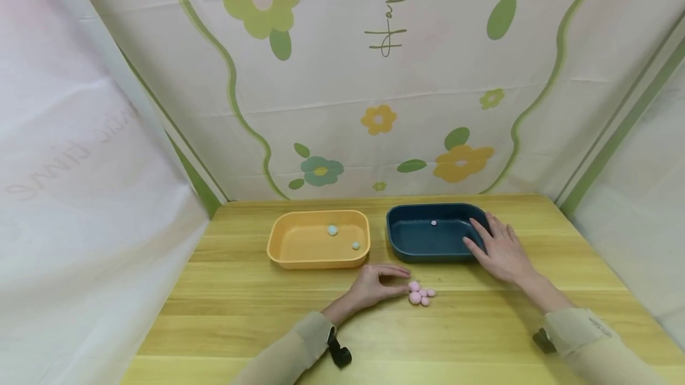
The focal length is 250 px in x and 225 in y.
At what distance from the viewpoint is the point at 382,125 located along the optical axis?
1.911 ft

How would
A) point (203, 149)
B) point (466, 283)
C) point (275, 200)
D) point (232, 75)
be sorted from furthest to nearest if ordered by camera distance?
point (275, 200) → point (203, 149) → point (466, 283) → point (232, 75)

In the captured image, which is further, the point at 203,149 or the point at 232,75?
the point at 203,149

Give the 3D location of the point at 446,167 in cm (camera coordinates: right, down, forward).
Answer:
(28.5, -7.9, 68.2)

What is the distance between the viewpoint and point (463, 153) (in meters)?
0.645

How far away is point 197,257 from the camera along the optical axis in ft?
2.159

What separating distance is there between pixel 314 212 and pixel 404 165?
0.936 feet

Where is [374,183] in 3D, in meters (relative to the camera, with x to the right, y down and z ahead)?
(0.092, -0.030, 0.734)

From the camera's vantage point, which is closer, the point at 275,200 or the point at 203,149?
the point at 203,149

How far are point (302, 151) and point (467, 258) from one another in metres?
0.504

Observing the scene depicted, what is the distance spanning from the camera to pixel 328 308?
0.493 metres

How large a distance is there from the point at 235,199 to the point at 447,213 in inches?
26.20

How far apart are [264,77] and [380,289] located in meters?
0.533

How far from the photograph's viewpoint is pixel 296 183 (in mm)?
740

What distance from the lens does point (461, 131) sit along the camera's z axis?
23.21 inches

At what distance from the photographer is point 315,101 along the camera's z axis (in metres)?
0.539

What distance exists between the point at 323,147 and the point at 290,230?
0.847 ft

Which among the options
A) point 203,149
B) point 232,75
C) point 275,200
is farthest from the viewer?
point 275,200

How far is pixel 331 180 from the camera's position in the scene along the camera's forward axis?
728 millimetres

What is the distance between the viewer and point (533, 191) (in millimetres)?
725

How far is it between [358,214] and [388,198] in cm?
13.7

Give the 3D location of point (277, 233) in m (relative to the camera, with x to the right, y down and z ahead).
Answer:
(-0.165, 0.114, 0.630)
